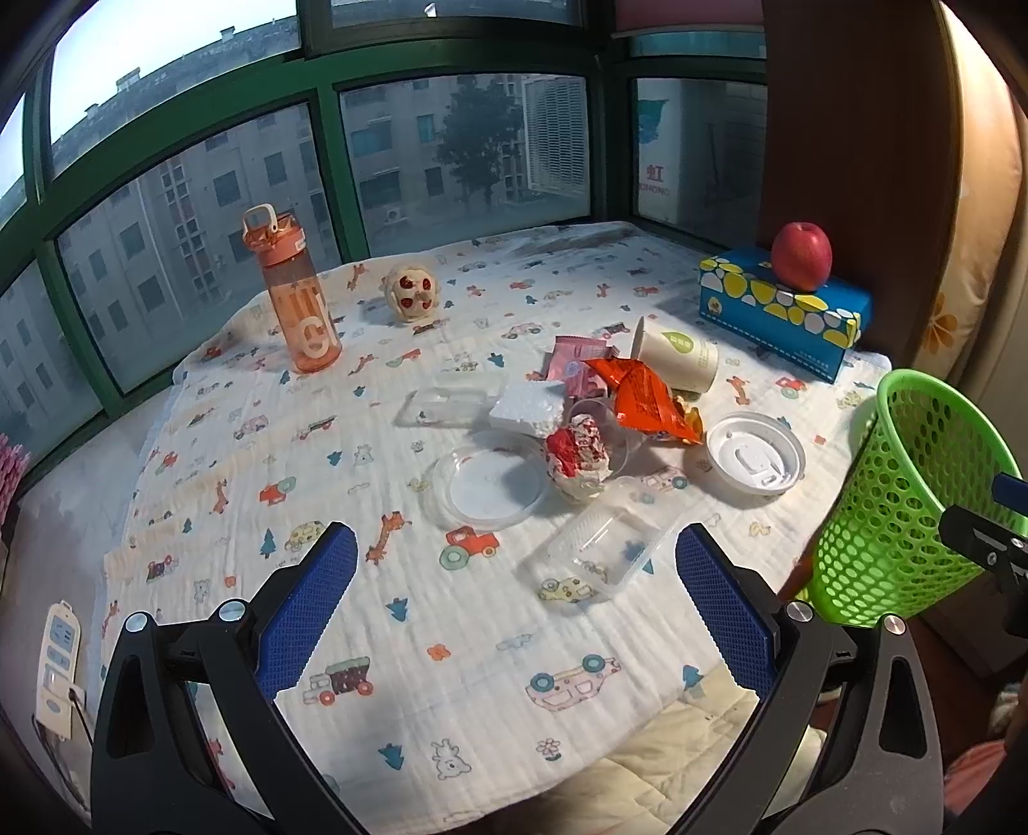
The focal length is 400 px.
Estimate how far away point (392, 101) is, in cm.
52.4
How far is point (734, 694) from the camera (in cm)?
16.6
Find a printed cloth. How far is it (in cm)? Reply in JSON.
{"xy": [423, 706], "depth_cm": 18.9}
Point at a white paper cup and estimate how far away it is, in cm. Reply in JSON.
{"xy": [683, 358], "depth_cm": 35.2}
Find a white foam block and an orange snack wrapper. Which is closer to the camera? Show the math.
White foam block: at (530, 407), depth ≈ 34.3 cm
Orange snack wrapper: at (644, 404), depth ≈ 28.6 cm
Compare the depths: 28.6 < 34.3
Closer to the camera: orange snack wrapper
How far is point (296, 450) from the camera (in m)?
0.376
